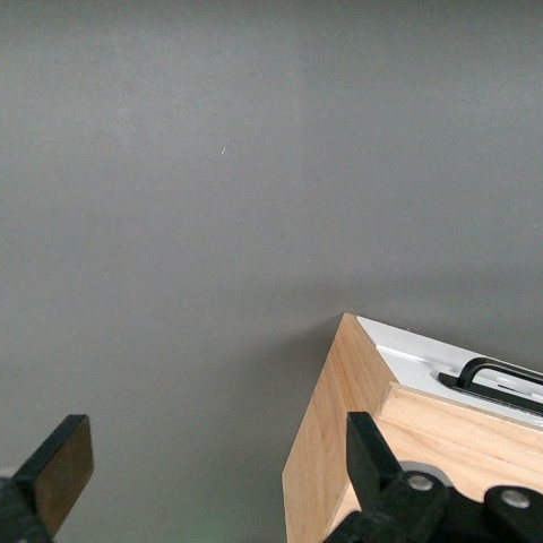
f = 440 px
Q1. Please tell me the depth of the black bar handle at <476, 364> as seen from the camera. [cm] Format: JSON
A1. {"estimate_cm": 41.3}

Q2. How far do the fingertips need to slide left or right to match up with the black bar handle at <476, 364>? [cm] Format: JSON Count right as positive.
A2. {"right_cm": 22.7}

